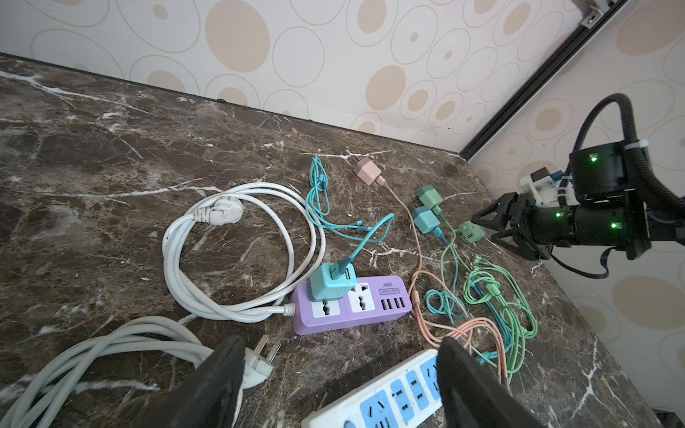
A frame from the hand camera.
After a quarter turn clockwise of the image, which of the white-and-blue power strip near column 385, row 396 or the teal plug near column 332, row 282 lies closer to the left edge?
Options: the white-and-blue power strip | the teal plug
the white-and-blue power strip
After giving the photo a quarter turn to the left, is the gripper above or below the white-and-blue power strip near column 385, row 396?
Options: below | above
below
